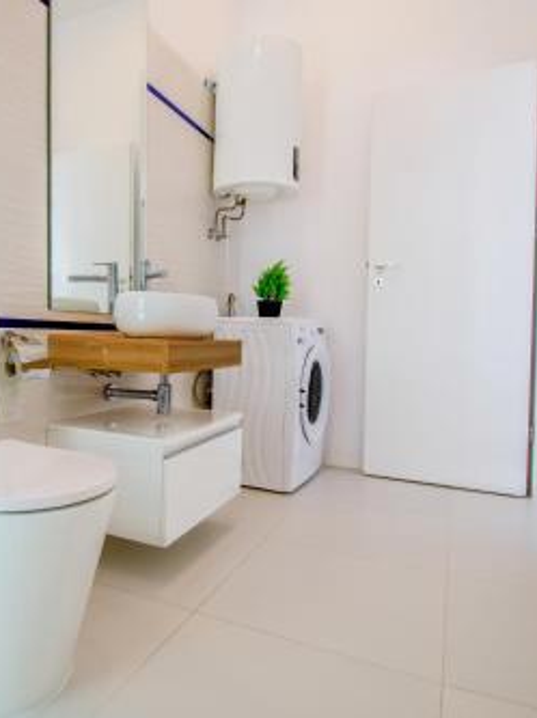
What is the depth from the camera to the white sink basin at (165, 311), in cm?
159.1
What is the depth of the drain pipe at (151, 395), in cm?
184.3
